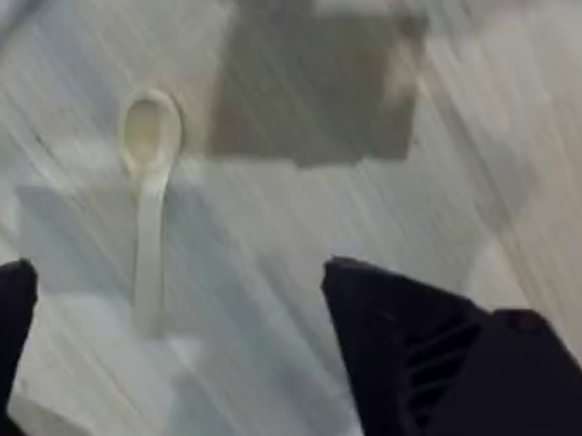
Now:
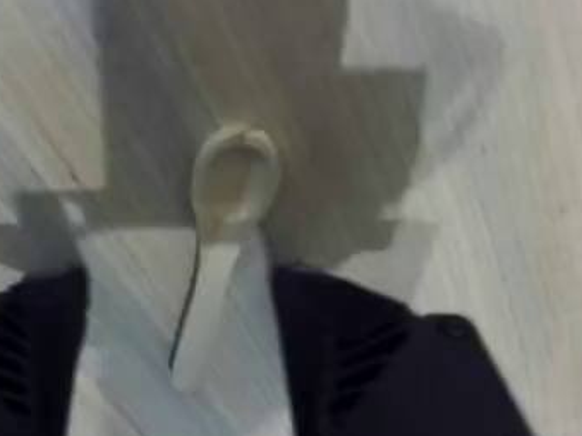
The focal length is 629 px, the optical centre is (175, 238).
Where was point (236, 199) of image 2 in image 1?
[152, 149]
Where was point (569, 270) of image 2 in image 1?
[445, 199]
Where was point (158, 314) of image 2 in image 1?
[116, 261]
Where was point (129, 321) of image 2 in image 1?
[95, 269]
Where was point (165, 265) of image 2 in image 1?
[114, 212]
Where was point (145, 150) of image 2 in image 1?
[83, 112]
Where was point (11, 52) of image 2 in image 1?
out of view
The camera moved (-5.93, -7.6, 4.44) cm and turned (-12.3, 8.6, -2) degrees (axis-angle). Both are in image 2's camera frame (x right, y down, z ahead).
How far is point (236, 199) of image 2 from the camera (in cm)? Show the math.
Match in image 1: (152, 149)
Lens distortion: small
Corrected for the turn = (152, 149) rotated by (12.3, -8.6, 2) degrees = (58, -1)
Disparity in y = -1 - 199 = -200 px
Pixels from centre = -1 - 238 = -239 px
Depth = (focal length * move down - pixels from centre * move ahead) / disparity = (629 * (-7.6) - (-239) * 4.44) / (-200) = (-4780.4 - (-1061.16)) / (-200) = -3719.24 / (-200) = 18.6 cm
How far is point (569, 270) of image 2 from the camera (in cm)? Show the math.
Match in image 1: (445, 199)
Lens distortion: small
Corrected for the turn = (445, 199) rotated by (12.3, -8.6, 2) degrees = (350, 73)
Disparity in x = 350 - 569 = -219 px
Pixels from centre = 350 - 175 = 175 px
Depth = (focal length * move right - pixels from centre * move ahead) / disparity = (629 * (-5.93) - 175 * 4.44) / (-219) = (-3729.97 - 777) / (-219) = -4506.97 / (-219) = 20.6 cm
